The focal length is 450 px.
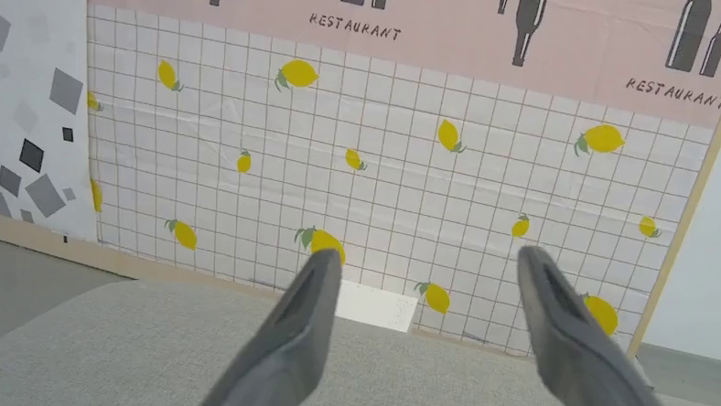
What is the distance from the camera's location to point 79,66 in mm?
1044

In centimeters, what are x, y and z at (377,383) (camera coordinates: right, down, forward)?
(1.4, 15.4, 37.6)

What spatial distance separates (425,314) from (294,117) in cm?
50.9

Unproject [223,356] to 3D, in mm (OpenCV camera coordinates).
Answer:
(-117, 132, 392)

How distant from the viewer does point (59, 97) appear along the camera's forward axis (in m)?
1.085

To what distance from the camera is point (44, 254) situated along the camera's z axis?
1275 millimetres

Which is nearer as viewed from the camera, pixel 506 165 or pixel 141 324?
pixel 141 324

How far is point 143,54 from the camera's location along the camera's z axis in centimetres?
100.0

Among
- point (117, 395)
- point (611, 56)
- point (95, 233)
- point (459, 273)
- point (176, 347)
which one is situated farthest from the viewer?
point (95, 233)

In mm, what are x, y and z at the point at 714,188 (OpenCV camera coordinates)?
(794, -36, 927)

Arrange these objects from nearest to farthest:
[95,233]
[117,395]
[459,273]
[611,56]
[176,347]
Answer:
[117,395], [176,347], [611,56], [459,273], [95,233]

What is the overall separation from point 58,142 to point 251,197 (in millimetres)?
494

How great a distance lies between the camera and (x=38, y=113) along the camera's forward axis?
1118 millimetres

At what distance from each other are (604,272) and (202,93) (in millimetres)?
908

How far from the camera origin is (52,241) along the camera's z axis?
4.073 ft

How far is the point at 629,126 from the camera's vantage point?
78.5cm

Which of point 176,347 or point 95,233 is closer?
point 176,347

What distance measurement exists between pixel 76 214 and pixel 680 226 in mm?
1377

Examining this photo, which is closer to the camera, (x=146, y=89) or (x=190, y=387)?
(x=190, y=387)

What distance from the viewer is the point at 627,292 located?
85.4cm

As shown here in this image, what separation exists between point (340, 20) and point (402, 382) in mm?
704

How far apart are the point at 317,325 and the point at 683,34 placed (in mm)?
910

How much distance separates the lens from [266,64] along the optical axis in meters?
0.935
